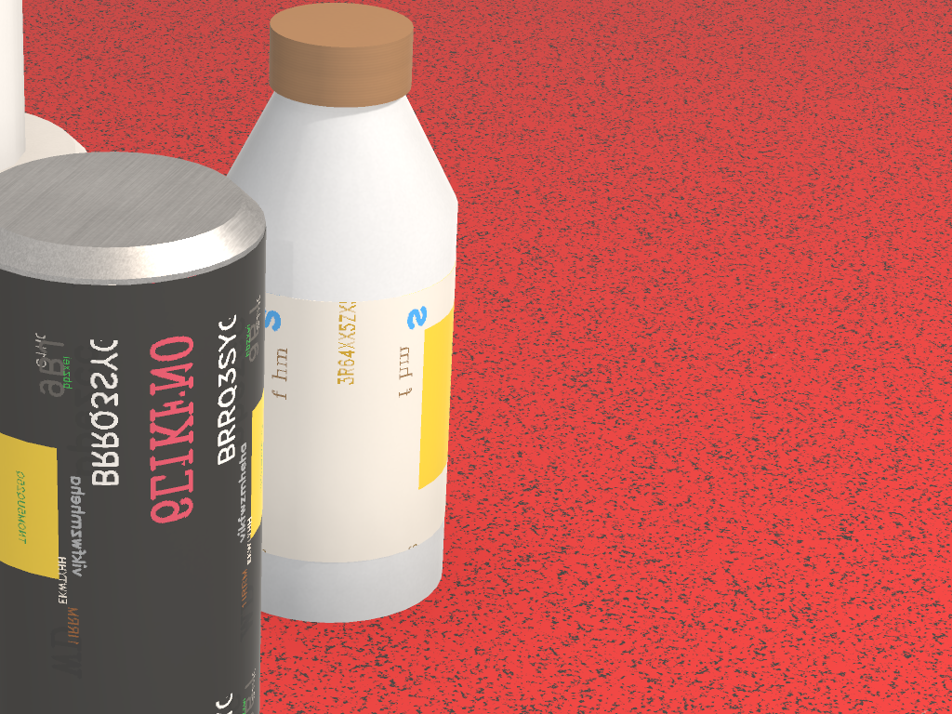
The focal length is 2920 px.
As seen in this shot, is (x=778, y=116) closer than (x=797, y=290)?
No

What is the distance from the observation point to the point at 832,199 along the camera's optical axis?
2.914 feet

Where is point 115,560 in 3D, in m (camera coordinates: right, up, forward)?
(-0.062, -0.035, 0.498)

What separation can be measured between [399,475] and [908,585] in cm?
12.4

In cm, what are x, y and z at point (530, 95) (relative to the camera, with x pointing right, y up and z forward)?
(1.8, 8.6, 96.4)

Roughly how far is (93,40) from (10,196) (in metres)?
0.508

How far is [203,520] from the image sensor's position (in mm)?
502

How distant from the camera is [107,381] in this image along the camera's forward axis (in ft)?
1.589

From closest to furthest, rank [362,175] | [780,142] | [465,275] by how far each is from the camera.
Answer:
[362,175], [465,275], [780,142]

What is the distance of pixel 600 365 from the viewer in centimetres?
76.9

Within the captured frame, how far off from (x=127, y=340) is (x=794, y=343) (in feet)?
1.109

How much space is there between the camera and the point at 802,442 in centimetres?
73.2

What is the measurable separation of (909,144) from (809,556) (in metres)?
0.290

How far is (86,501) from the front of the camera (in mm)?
494

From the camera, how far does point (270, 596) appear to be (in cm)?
63.9

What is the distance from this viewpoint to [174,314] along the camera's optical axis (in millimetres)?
483

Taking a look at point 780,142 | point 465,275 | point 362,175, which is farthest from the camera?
point 780,142

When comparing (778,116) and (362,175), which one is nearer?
(362,175)

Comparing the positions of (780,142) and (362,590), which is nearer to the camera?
(362,590)

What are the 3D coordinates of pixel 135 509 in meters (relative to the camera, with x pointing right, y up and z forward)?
(-0.058, -0.026, 0.495)

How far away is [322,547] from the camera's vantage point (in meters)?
0.631

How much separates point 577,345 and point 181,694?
285 mm

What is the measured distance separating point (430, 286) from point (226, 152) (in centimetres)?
29.7
